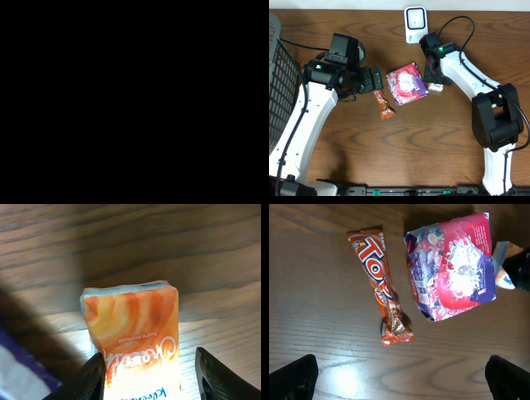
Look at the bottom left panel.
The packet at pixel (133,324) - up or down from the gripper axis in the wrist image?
Up.
